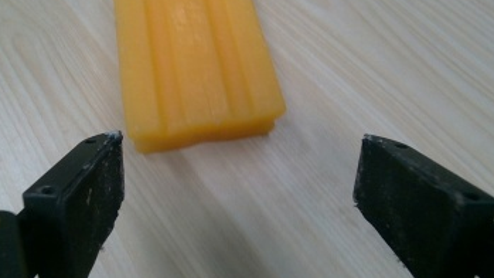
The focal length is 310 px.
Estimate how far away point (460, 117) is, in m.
0.172
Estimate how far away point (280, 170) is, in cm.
15.8
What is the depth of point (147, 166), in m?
0.155
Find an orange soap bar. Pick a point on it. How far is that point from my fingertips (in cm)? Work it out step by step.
Where the fingertips would meet: at (233, 144), depth ≈ 11.2 cm
Orange soap bar: at (201, 94), depth ≈ 14.0 cm
Forward = object depth − fingertip depth = 14.0 − 11.2 = 2.8 cm
Right of the fingertips ≈ -1.2 cm
Down from the fingertips ≈ -2.1 cm
Total distance = √(forward² + right² + down²) = √(2.8² + (-1.2)² + (-2.1)²) = 3.7 cm
